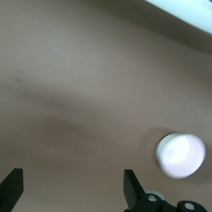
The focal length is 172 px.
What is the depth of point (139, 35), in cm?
42.8
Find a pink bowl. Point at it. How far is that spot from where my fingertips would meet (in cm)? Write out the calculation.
Where the fingertips would meet: at (74, 172), depth ≈ 16.4 cm
Pink bowl: at (182, 155), depth ≈ 49.3 cm
Ahead = object depth − fingertip depth = 49.3 − 16.4 = 32.9 cm
Right of the fingertips ≈ 29.6 cm
Down from the fingertips ≈ 7.7 cm
Total distance = √(ahead² + right² + down²) = √(32.9² + 29.6² + 7.7²) = 44.9 cm
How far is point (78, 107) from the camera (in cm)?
44.8
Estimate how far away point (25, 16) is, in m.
0.388
